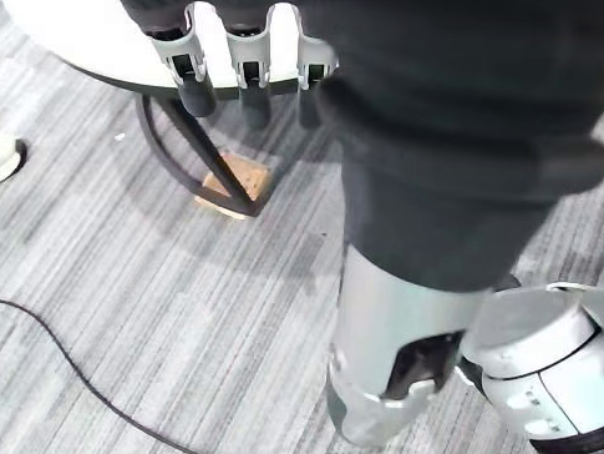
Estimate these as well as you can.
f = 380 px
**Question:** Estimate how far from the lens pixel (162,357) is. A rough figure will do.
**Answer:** 26 inches.

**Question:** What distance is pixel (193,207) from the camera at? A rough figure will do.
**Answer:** 29 inches.

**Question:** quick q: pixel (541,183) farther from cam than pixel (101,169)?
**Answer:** Nope.

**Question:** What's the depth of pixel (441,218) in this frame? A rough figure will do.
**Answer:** 3 inches.

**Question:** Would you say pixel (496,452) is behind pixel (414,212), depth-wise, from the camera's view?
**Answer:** Yep.

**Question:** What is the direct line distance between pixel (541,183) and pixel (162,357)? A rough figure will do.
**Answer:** 27 inches.

